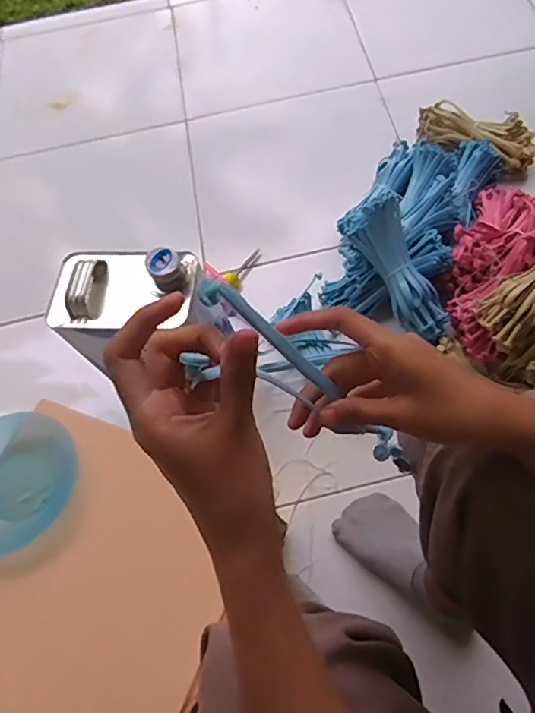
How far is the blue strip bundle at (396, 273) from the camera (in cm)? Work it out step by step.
Edges: (374, 192), (437, 343)
Actual span: about 24.1 cm
Apparent span = sqrt((437 - 374)^2 + (343 - 192)^2) = 164 px
Focal length: about 550 px
Distance from the camera = focal length * actual span / apparent span = 550 * 24.1 / 164 = 80.8 cm
